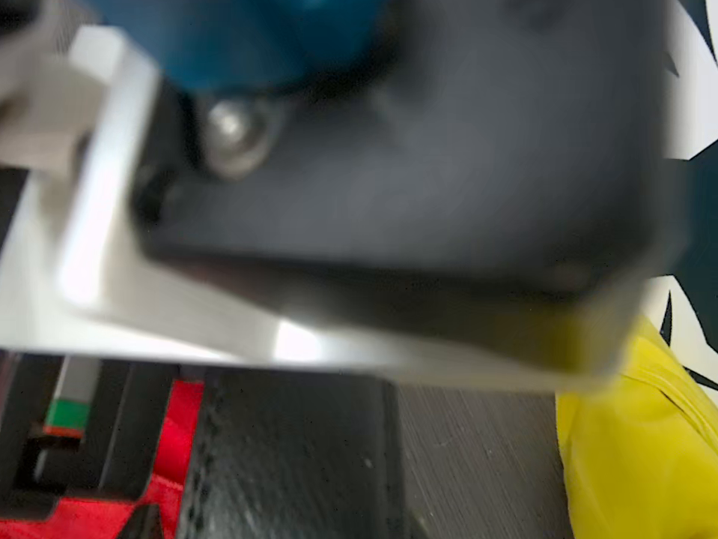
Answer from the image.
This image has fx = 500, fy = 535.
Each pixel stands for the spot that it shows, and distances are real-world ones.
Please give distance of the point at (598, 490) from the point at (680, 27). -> 12.5in.
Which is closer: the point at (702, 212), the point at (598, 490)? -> The point at (598, 490).
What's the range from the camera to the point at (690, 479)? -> 14.1in.
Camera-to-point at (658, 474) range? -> 14.2in.
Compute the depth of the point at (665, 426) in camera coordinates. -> 14.6in.
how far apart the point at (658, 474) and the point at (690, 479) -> 0.7in.
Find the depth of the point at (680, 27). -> 16.1in.
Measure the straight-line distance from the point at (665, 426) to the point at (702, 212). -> 6.2in.
